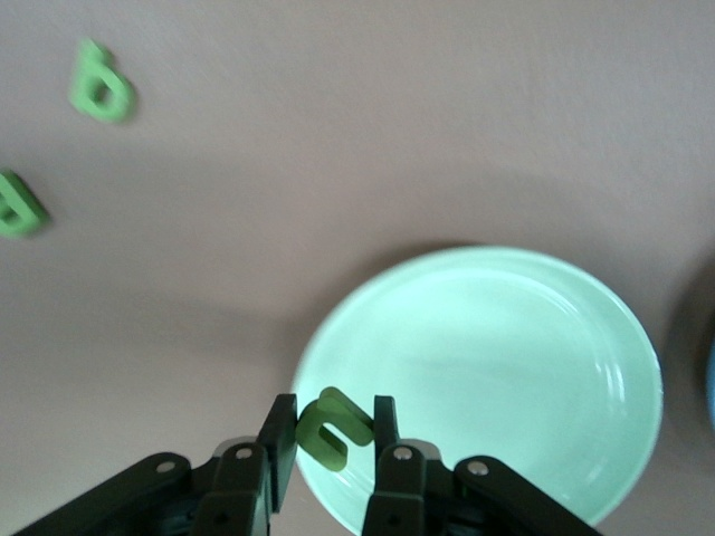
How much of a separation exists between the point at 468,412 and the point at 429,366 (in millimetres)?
39

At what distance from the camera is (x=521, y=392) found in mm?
250

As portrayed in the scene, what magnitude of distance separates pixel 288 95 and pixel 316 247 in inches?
3.06

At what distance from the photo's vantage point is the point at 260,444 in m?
0.12

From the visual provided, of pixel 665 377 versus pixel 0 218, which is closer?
pixel 0 218

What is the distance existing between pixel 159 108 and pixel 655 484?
36.4cm

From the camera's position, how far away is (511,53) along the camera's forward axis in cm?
20.6

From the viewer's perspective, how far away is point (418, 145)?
0.22 meters

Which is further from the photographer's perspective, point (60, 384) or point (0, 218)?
point (60, 384)

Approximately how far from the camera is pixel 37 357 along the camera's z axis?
0.839ft

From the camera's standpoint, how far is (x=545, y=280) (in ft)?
0.73

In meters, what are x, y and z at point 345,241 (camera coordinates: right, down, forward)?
(-0.008, -0.017, 0.233)

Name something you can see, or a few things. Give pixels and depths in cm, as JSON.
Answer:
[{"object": "pale green plate", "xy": [503, 369], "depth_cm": 24.6}, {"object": "green letter", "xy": [317, 437], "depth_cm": 15.3}]

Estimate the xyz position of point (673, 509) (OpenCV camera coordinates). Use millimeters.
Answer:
(201, 153, 277)

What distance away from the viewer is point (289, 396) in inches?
6.26

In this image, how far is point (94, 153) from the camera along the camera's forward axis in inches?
8.76

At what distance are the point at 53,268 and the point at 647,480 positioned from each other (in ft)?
1.24

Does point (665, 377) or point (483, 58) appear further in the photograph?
point (665, 377)
